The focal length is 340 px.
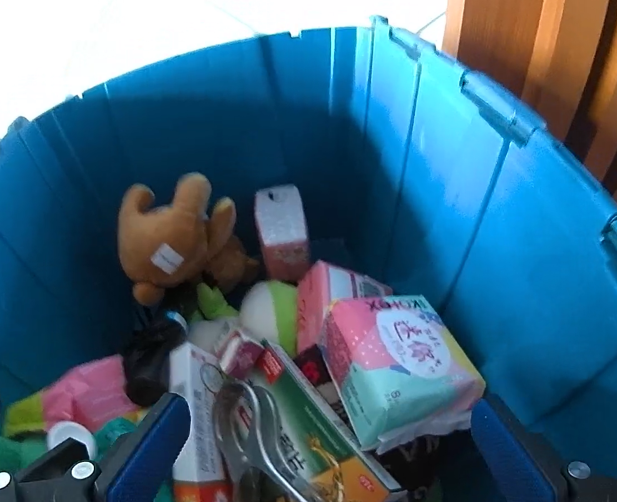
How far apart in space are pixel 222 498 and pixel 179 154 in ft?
1.08

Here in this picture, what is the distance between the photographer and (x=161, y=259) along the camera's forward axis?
0.28m

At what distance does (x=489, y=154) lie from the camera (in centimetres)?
15.2

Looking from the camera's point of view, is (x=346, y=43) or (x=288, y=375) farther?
(x=346, y=43)

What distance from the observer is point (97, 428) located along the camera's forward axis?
0.556 ft

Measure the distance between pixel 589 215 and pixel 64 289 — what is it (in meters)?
0.42

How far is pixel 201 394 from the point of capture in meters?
0.21

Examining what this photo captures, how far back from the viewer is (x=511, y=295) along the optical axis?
147mm

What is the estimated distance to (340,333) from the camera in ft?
0.61

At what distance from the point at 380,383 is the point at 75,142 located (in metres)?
0.39

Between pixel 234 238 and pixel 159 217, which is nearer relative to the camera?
pixel 159 217

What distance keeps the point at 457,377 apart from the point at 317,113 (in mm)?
298

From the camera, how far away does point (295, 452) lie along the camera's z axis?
6.69 inches

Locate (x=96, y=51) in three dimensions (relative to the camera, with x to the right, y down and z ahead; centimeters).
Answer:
(-34.8, -33.9, 41.3)

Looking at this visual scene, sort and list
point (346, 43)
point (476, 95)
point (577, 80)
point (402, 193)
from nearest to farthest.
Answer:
point (476, 95) → point (402, 193) → point (346, 43) → point (577, 80)

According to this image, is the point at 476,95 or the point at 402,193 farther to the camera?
the point at 402,193

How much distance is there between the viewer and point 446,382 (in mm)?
158

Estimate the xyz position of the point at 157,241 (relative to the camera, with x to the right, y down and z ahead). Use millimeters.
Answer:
(-132, -11, 279)

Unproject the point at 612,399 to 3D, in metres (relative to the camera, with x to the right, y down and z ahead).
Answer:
(0.113, 0.051, 0.080)

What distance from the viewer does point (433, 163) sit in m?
0.21

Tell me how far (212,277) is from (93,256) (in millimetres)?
171

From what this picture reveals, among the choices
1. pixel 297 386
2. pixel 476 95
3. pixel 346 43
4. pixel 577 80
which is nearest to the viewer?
pixel 476 95

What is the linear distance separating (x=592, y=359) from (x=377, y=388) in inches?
3.94
